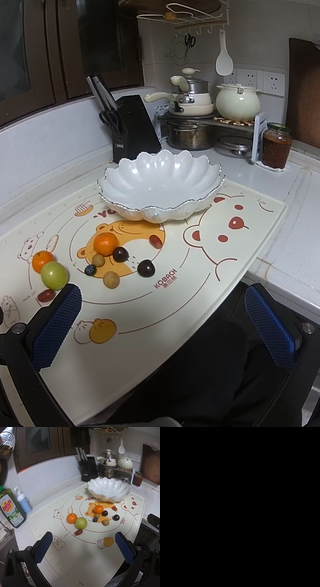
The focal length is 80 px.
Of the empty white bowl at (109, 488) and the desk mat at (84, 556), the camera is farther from the empty white bowl.
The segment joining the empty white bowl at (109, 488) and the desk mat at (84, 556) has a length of 48.6 centimetres.
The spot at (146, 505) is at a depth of 36.6 centimetres.
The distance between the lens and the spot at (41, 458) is 42.3 centimetres.
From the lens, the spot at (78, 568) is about 18.2 centimetres away.
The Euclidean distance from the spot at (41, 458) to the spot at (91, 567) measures 68.3 centimetres.
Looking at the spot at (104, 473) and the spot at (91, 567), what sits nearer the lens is the spot at (91, 567).
